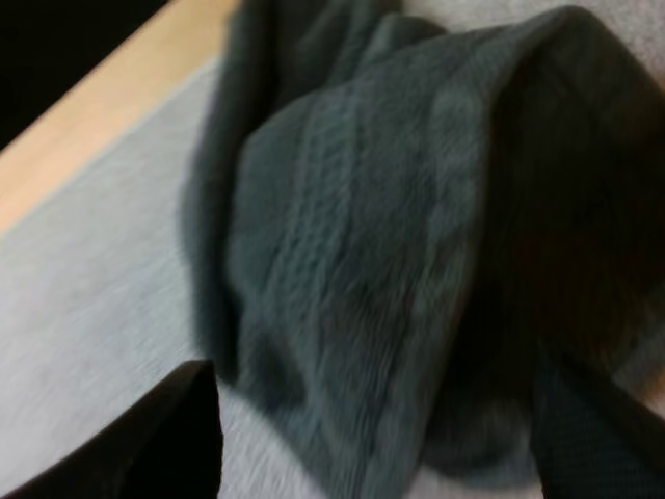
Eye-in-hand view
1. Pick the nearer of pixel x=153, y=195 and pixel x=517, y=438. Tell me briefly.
Pretty sure it's pixel x=517, y=438.
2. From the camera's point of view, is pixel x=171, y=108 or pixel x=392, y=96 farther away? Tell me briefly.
Pixel x=171, y=108 is the farther one.
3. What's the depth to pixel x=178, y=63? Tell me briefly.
Roughly 339 millimetres from the viewpoint.
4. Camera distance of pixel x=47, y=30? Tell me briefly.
403 millimetres or so.
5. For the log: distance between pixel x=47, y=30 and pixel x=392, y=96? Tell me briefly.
Approximately 294 millimetres.
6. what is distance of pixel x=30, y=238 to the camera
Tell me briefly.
Roughly 373 millimetres from the viewpoint.
